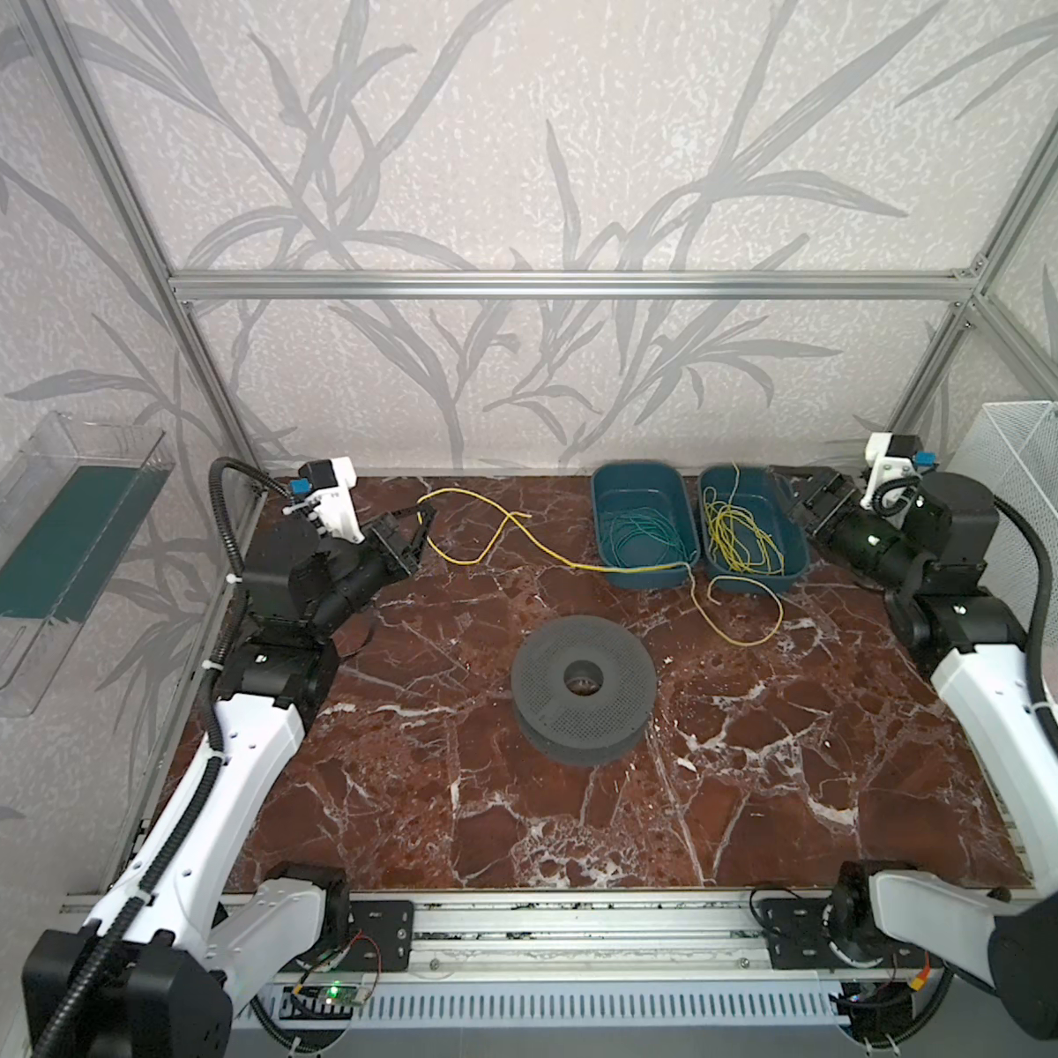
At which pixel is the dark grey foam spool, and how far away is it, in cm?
(595, 703), 87.3 cm
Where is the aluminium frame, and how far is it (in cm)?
(236, 424), 115.7 cm
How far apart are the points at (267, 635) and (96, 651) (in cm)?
42.6
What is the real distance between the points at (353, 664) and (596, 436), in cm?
59.5
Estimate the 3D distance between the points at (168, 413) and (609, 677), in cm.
78.0
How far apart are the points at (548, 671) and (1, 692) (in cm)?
59.2
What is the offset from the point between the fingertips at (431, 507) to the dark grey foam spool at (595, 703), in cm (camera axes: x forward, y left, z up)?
14.4, -19.7, -25.8
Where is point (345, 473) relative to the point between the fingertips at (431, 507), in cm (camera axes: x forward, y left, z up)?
-6.7, 7.7, 3.2
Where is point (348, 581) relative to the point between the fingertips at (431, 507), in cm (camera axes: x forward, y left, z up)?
-10.6, 6.2, -7.5
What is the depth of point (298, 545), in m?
0.554
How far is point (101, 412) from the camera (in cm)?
85.4
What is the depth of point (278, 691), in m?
0.531
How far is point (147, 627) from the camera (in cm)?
95.0
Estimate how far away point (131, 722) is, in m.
0.912
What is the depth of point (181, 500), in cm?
104.4
